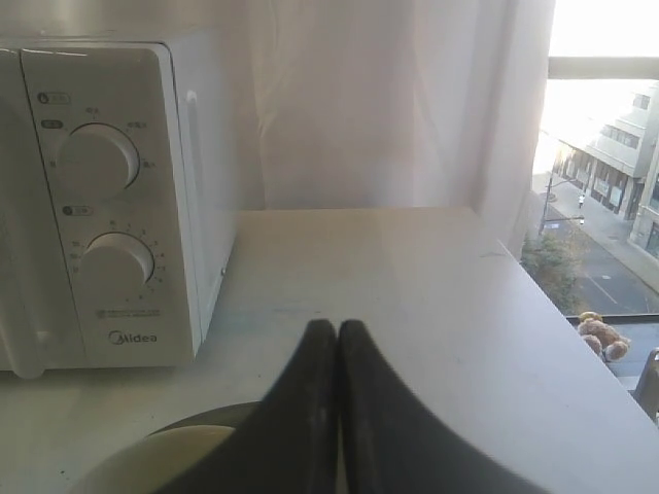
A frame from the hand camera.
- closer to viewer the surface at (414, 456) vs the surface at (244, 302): surface at (414, 456)
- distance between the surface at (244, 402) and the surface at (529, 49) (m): 0.51
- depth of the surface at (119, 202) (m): 0.31
